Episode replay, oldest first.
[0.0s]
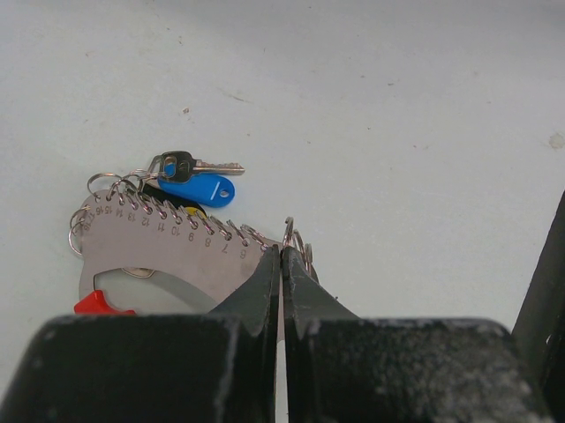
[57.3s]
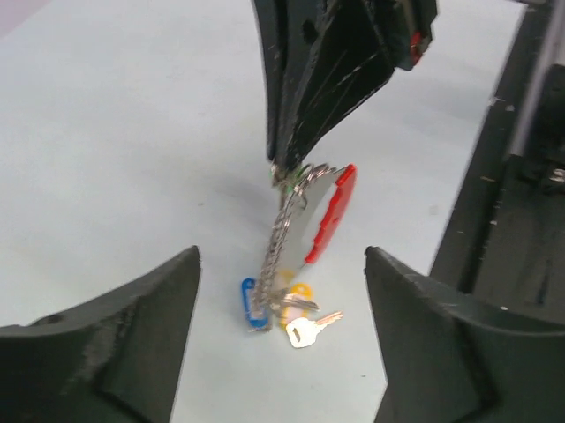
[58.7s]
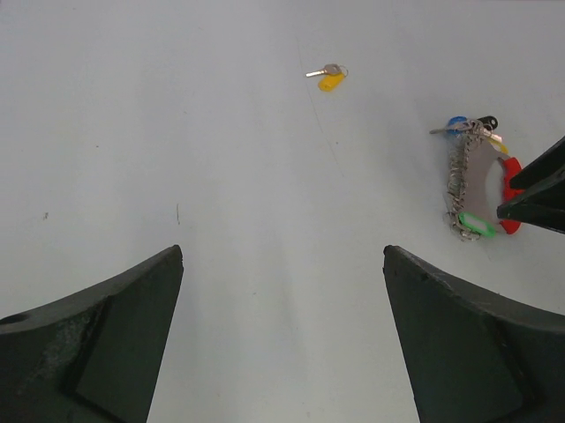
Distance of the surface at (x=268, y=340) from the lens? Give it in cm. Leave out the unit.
34.1
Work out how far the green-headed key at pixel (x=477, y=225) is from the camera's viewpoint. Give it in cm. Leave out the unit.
42.2
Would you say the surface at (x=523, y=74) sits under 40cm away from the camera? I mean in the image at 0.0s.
yes
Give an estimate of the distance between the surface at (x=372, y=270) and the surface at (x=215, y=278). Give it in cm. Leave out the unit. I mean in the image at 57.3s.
23.4
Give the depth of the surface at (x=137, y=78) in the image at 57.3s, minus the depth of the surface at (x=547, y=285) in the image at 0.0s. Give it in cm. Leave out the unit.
26.1
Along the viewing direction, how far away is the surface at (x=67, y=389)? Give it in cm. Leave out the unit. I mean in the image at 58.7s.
7.2
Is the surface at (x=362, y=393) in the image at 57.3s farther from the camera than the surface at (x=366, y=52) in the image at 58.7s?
no
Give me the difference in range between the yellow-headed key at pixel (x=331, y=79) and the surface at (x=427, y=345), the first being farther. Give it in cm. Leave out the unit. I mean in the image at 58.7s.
39.5
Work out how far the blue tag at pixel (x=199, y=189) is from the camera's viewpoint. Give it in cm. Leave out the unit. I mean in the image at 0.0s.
20.7
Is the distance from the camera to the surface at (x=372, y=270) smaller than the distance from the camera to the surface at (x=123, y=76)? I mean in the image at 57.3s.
yes
